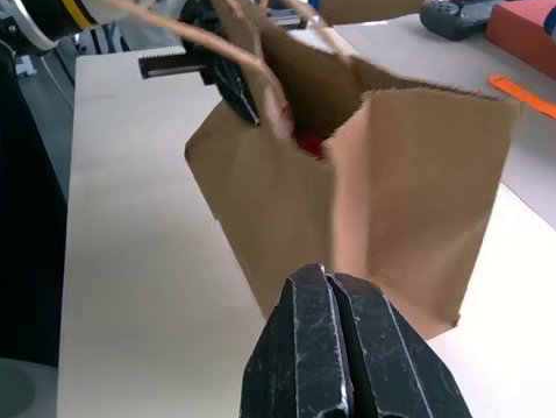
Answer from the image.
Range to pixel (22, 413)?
40.3 cm.
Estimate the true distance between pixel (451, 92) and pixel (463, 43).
54.3 cm.
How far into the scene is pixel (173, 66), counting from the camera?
30.1 cm.
